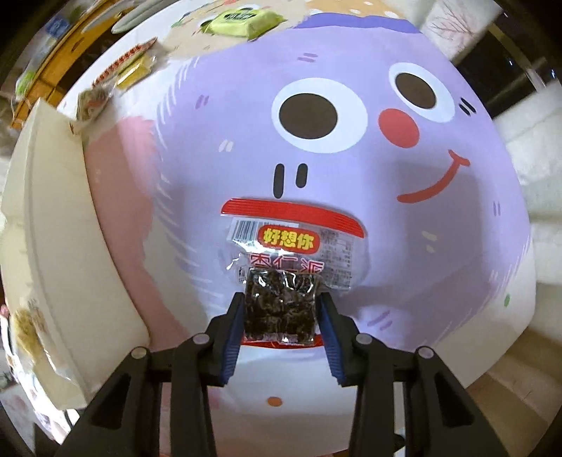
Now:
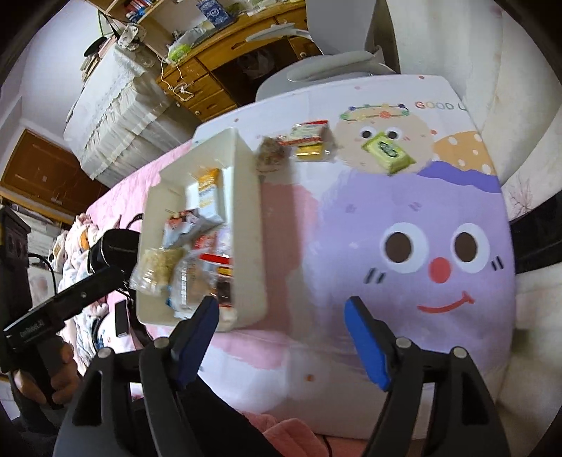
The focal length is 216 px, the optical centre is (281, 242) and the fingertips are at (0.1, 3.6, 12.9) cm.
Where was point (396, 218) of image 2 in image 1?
[285, 80]
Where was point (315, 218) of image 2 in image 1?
[152, 143]
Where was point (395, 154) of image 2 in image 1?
[252, 15]
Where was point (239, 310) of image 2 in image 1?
[76, 360]
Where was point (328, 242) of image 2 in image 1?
[182, 165]
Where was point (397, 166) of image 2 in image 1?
[260, 25]
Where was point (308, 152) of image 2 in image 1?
[128, 73]
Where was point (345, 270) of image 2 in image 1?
[226, 194]
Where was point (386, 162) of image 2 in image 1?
[241, 25]
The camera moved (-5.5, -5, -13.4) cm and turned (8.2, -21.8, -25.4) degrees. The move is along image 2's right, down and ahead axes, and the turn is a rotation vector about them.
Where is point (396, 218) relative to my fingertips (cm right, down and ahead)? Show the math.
Match in image 1: (285, 80)
Lens distortion: too large to triangulate
Depth ≈ 25.8 cm
Right of the camera ≈ 15.4 cm
Down from the camera ≈ -3.2 cm
Offset = (right, down, depth) − fingertips = (15.4, -3.2, 25.8) − (0.1, 3.6, 12.9) = (15.3, -6.8, 12.9) cm
Would closing now pinch that exact spot? no
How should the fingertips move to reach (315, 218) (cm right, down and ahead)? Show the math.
Match in image 1: (152, 143)
Lens distortion: too large to triangulate
Depth ≈ 30.9 cm
Right of the camera = (x − centre x) × depth ÷ focal length = (315 − 281) × 30.9 ÷ 216 = 4.9 cm
Down from the camera = (y − centre y) × depth ÷ focal length = (218 − 242) × 30.9 ÷ 216 = -3.4 cm
Offset = (right, down, depth) − fingertips = (4.9, -3.4, 30.9) − (0.1, 3.6, 12.9) = (4.8, -7.0, 18.0) cm
Would closing now pinch that exact spot? no
